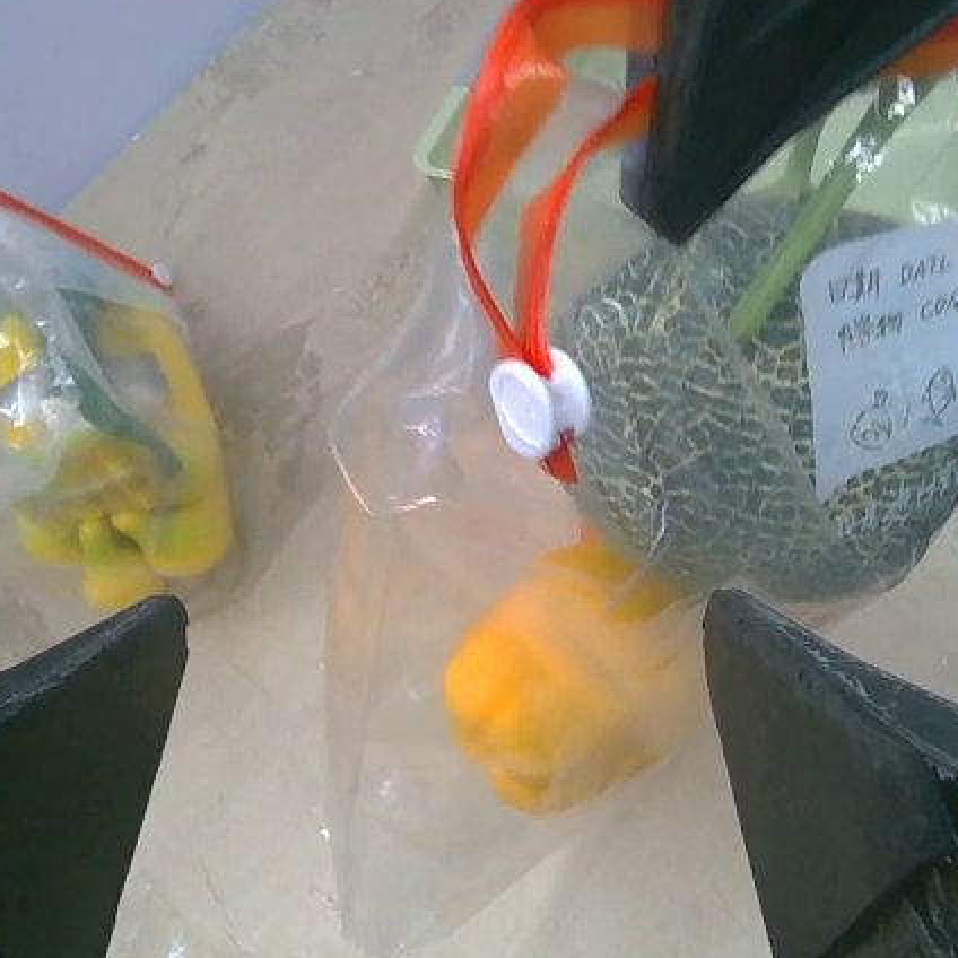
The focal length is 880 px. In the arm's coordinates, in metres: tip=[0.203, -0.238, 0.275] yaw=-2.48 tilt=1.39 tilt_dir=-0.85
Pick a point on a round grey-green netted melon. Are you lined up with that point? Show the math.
Round grey-green netted melon: pixel (697, 450)
Spot straight below the gripper: (637, 840)
Gap right in the picture ≈ 0.045 m
Gap up in the picture ≈ 0.048 m
Picture right, in the arm's axes = (cos(yaw), sin(yaw)) = (cos(-2.48), sin(-2.48)) = (-0.789, -0.614)
Picture up, in the arm's axes = (-sin(yaw), cos(yaw)) = (0.614, -0.789)
Move = gap right * picture right + gap up * picture up = 0.045 * (-0.789, -0.614) + 0.048 * (0.614, -0.789) = (-0.006, -0.066) m
Goal = tip + move = (0.203, -0.238) + (-0.006, -0.066) = (0.197, -0.304) m
Length of the move = sqrt((-0.006)^2 + (-0.066)^2) = 0.066 m
Lined up (within 0.02 m)? 0.066 >= 0.02, so no
